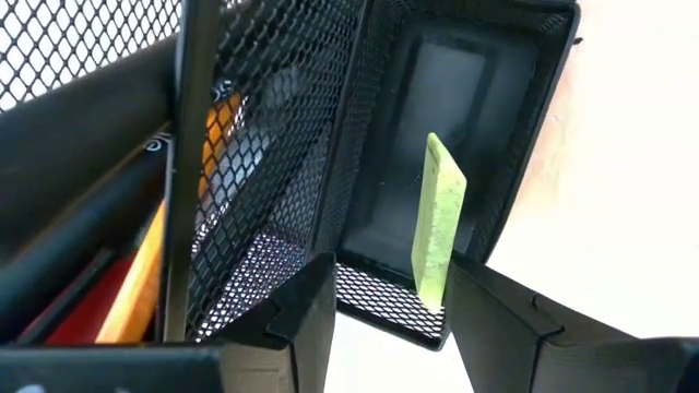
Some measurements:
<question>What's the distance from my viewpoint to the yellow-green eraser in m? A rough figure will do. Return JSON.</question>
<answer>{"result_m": 0.10}</answer>
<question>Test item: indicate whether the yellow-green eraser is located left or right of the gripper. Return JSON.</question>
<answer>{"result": "right"}</answer>
